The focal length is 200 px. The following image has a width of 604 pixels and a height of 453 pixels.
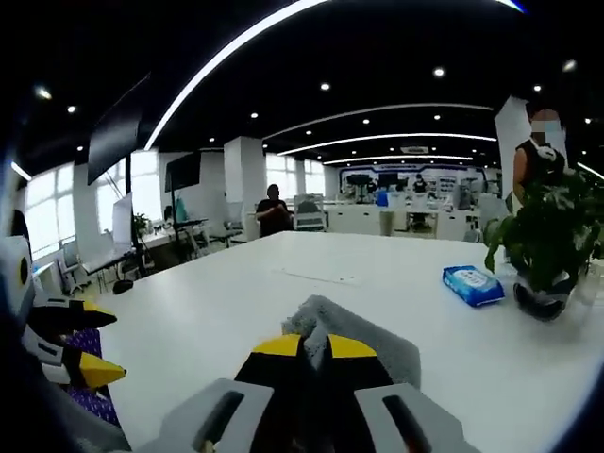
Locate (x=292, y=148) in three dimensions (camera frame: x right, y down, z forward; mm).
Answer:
(-525, -2611, 5152)

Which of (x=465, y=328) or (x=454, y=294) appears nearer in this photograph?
(x=465, y=328)

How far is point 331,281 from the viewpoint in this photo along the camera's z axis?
0.533 meters

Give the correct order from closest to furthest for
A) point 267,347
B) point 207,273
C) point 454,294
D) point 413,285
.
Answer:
point 267,347 < point 454,294 < point 413,285 < point 207,273

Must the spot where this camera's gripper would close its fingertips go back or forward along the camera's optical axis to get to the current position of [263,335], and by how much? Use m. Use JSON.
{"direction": "forward", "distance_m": 0.196}

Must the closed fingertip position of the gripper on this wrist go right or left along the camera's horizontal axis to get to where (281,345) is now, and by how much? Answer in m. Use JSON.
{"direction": "left", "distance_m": 0.025}

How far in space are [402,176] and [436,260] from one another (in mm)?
5246

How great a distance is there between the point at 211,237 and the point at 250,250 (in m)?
2.230

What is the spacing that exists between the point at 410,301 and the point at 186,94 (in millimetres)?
2947

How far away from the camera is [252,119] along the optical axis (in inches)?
132.86

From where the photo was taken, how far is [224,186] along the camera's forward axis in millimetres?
4430

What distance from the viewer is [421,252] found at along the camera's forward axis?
697mm

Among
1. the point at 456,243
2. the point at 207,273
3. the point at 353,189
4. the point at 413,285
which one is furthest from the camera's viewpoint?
the point at 353,189

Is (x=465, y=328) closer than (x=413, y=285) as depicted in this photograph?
Yes

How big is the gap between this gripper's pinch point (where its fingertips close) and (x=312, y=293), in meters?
0.356

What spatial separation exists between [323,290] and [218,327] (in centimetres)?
26.6

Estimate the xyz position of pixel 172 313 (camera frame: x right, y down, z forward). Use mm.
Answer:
(-337, 176, 376)

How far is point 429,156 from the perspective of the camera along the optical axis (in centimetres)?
471.1

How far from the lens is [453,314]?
30.6 cm

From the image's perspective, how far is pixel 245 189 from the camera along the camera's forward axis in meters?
4.054

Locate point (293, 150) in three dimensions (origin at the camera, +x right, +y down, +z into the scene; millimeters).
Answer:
(-498, -2556, 5168)

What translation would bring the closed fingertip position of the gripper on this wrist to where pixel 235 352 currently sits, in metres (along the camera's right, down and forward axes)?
(-0.136, 0.129, 0.149)

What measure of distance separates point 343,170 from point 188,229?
4.847 meters

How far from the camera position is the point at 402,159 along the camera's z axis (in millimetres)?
5160

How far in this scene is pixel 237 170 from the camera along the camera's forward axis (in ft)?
12.962

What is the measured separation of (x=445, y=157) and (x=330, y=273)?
19.839ft

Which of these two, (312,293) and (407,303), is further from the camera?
(312,293)
